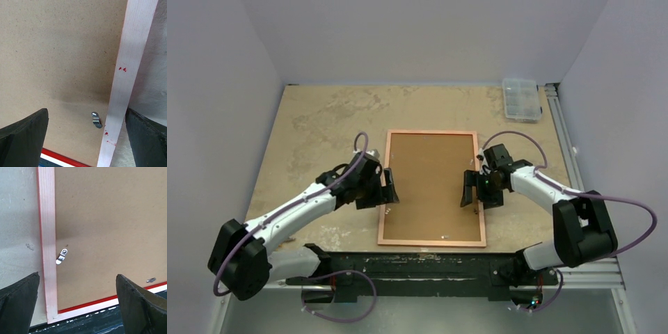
Would the hand remain short of the plain brown backing board at (x=24, y=52) following a 20 millimeters forward move along its axis? Return a boolean.
true

Does the plain brown backing board at (x=24, y=52) appear on the left or right relative to the tool tip? Use a full sentence.
With respect to the fingers, the plain brown backing board at (x=24, y=52) is located on the left.

